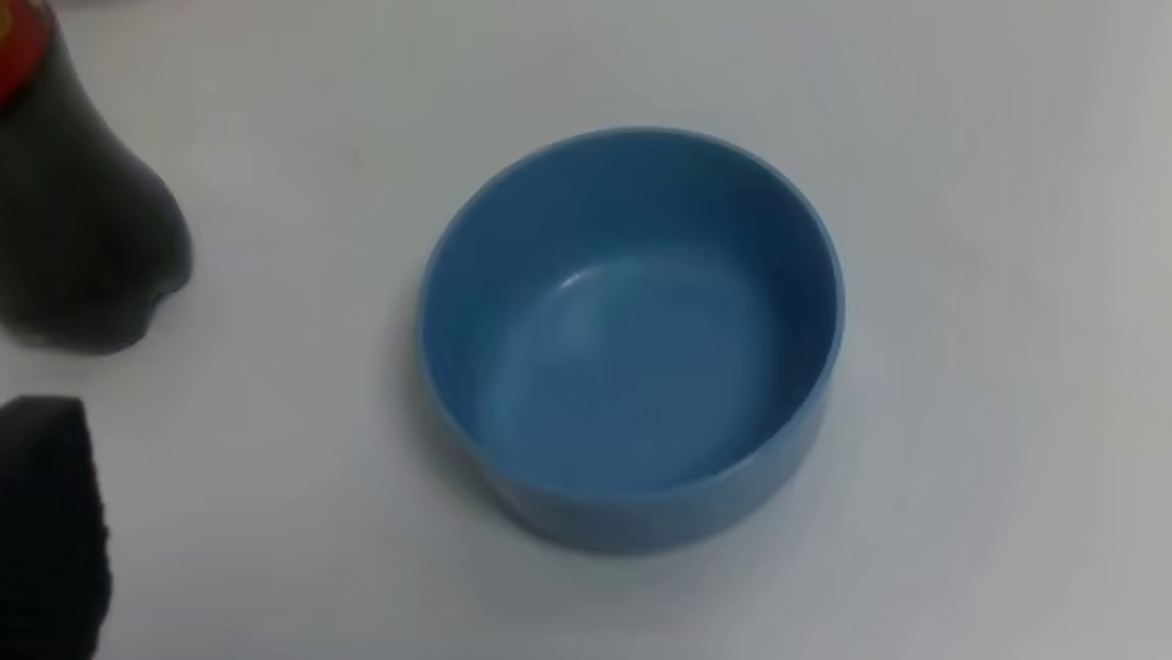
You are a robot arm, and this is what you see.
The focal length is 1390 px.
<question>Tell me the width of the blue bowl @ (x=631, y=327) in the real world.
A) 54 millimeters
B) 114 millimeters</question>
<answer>B)</answer>
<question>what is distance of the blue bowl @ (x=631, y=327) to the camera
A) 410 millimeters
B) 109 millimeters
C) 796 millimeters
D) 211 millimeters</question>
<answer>A)</answer>
